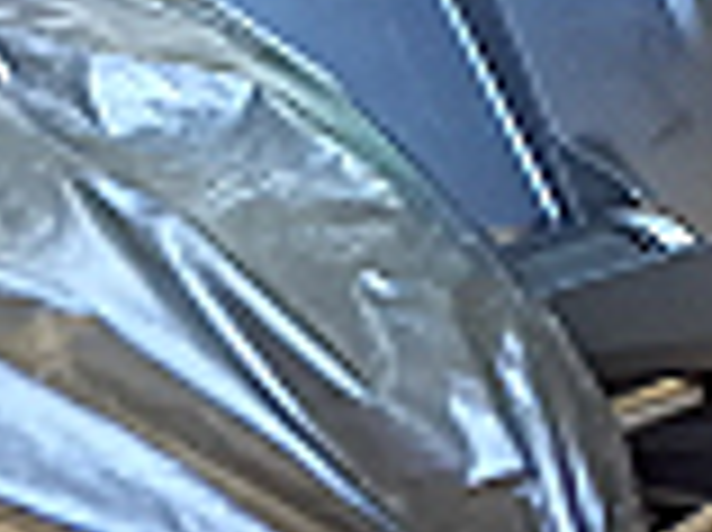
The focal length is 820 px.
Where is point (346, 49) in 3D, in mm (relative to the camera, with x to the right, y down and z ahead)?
(-5, -137, 523)

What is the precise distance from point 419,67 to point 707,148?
19.9 centimetres

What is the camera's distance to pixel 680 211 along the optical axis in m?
0.517

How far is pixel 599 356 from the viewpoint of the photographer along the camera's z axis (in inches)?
7.96

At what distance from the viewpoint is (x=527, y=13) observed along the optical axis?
0.524m

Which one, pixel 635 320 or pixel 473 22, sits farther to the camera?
pixel 473 22

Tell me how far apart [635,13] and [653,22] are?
0.015m

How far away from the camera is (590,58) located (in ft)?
1.739

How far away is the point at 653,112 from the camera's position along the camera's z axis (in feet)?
1.754

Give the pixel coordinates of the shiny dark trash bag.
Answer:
[121,293]

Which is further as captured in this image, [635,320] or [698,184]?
[698,184]

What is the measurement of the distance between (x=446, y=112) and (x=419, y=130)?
0.99 inches

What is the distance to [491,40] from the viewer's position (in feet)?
1.756

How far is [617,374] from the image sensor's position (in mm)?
200

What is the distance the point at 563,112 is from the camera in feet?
1.693

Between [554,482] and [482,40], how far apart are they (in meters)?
0.448

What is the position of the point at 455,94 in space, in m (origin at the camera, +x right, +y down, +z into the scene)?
(0.065, -0.112, 0.536)
